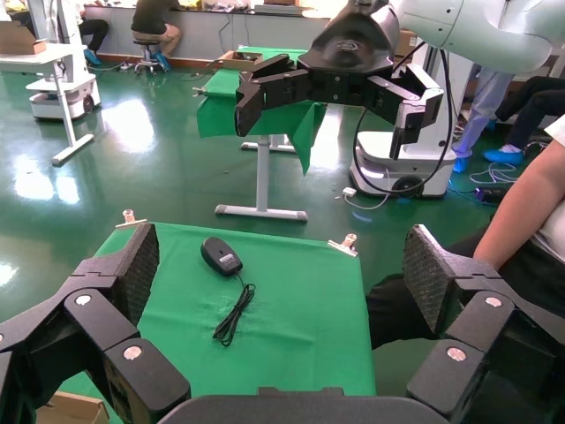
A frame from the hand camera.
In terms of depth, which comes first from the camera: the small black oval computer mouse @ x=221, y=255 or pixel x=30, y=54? The small black oval computer mouse @ x=221, y=255.
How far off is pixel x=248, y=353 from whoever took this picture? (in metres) About 0.638m.
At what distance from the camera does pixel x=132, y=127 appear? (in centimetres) About 324.9cm.
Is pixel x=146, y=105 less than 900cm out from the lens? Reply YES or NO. YES.
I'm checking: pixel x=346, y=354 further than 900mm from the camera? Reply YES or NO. NO.
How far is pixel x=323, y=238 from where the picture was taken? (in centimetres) About 204.6cm.
